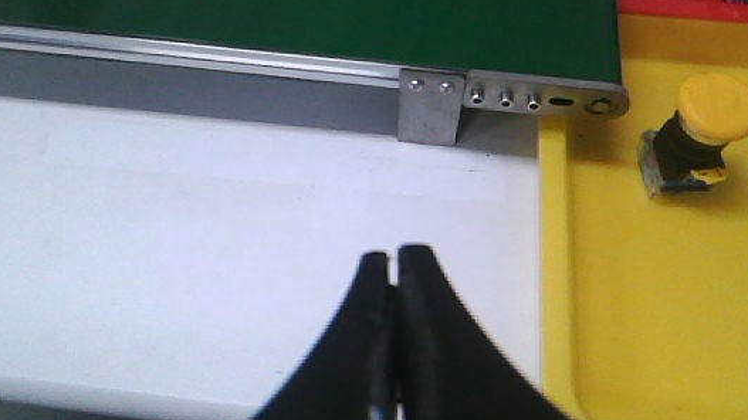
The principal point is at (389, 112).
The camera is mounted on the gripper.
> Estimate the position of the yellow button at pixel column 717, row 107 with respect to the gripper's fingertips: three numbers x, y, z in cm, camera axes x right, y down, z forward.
(14.8, -3.5, 20.9)
